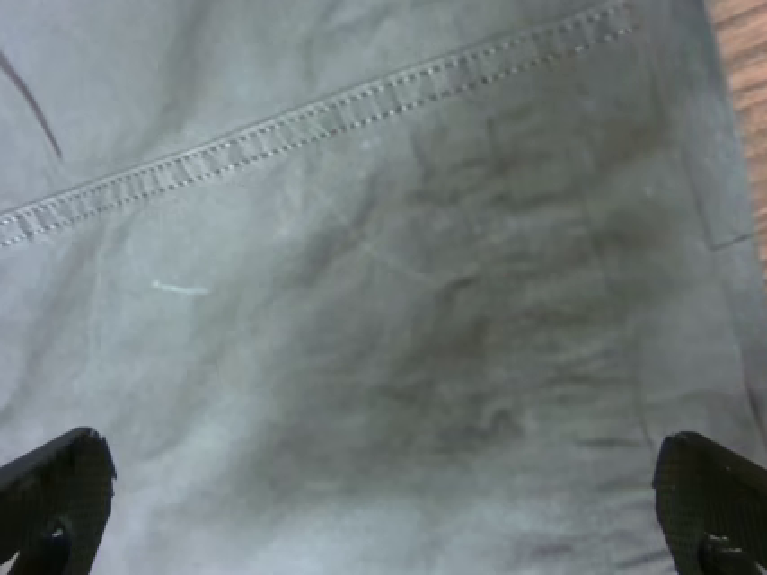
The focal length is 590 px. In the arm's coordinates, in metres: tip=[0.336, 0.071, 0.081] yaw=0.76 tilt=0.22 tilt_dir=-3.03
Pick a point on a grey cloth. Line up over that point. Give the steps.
Grey cloth: pixel (385, 306)
Going straight down, the gripper lands at: (435, 277)
Gap right in the picture: about -0.016 m
Gap up in the picture: about -0.011 m
Picture right, in the arm's axes = (cos(yaw), sin(yaw)) = (cos(0.76), sin(0.76)) = (0.725, 0.689)
Picture up, in the arm's axes = (-sin(yaw), cos(yaw)) = (-0.689, 0.725)
Move = gap right * picture right + gap up * picture up = -0.016 * (0.725, 0.689) + (-0.011) * (-0.689, 0.725) = (-0.004, -0.019) m
Target = tip + move = (0.336, 0.071) + (-0.004, -0.019) = (0.332, 0.052) m
Length of the move = sqrt((-0.004)^2 + (-0.019)^2) = 0.019 m
Lined up before moving (within 0.02 m)? 0.019 < 0.02, so yes
